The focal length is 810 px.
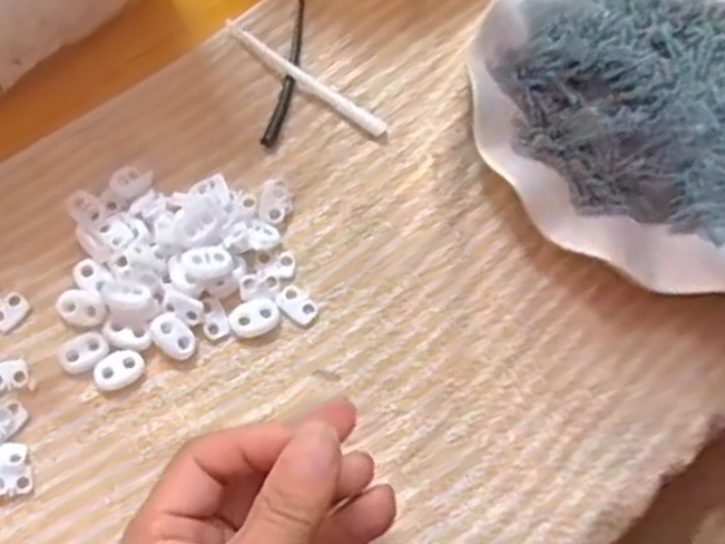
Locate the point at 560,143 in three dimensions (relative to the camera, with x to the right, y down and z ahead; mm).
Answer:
(85, -57, 406)

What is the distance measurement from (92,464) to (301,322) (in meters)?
0.110

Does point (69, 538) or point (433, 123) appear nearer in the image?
point (69, 538)

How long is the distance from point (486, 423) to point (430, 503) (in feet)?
0.137

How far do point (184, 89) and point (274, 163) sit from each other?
5.9 cm

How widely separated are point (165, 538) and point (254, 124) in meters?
0.209

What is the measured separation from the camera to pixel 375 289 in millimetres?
375

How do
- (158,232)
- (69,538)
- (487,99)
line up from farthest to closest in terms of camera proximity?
(487,99) > (158,232) > (69,538)

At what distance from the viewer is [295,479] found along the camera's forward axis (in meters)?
0.257

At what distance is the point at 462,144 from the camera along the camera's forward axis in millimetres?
408

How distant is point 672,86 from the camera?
430 millimetres

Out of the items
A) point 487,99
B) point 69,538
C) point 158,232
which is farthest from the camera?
point 487,99

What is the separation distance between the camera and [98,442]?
326 mm

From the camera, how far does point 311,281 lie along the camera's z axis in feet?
1.223

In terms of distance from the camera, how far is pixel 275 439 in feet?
0.916

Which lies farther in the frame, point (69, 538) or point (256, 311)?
point (256, 311)

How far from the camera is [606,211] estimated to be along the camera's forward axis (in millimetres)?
400

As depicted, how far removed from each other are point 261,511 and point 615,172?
0.792ft

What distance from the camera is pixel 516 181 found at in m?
0.385

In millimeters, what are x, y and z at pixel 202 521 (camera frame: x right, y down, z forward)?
(-56, 87, 275)

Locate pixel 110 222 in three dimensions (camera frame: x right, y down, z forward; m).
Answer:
(-0.113, -0.023, 0.352)

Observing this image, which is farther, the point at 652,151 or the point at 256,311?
the point at 652,151

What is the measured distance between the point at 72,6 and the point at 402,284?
0.198 metres
